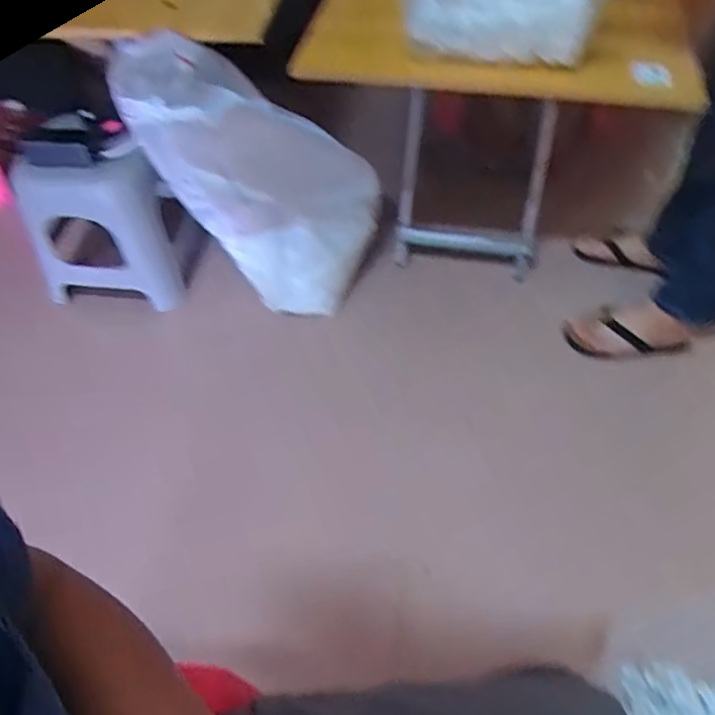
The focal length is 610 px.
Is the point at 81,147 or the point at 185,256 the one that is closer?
the point at 81,147

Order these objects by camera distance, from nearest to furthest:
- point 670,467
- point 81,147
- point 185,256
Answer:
point 81,147
point 670,467
point 185,256

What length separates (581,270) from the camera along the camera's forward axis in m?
1.311

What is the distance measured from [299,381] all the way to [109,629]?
106.5 centimetres

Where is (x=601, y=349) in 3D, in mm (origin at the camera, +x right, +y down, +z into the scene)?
(490, -15, 1215)

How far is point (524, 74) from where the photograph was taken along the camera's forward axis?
2.966 feet

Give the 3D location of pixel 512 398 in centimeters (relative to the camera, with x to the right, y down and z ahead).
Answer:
(30.3, 8.0, 118.5)

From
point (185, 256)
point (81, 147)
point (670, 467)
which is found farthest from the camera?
point (185, 256)

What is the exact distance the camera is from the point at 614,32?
2.889ft

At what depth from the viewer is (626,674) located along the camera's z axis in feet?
2.766

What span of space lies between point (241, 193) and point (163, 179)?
0.140 m

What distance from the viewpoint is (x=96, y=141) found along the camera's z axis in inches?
40.35

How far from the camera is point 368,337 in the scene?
134.6 centimetres

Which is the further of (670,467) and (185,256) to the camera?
(185,256)

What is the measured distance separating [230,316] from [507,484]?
68.9 cm

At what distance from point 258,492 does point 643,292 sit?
3.225ft

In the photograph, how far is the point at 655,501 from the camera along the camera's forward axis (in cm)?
111.6

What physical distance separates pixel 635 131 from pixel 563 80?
2.397 ft

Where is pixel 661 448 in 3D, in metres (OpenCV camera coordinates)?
(0.571, 0.171, 1.135)

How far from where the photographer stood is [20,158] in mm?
1069

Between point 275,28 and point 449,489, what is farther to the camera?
point 449,489

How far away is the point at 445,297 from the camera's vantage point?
1.328 meters

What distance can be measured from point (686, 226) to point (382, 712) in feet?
3.281
